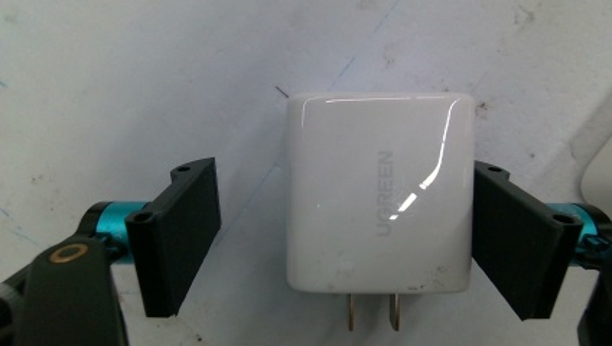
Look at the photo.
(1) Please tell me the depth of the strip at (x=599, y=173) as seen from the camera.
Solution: 9.6 cm.
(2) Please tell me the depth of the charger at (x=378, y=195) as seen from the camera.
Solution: 7.7 cm.
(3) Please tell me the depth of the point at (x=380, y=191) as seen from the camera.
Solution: 7.7 cm.
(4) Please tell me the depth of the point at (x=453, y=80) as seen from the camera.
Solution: 10.0 cm.
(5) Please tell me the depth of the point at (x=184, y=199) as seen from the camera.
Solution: 7.2 cm.
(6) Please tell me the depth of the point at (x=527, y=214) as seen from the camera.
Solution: 6.2 cm.
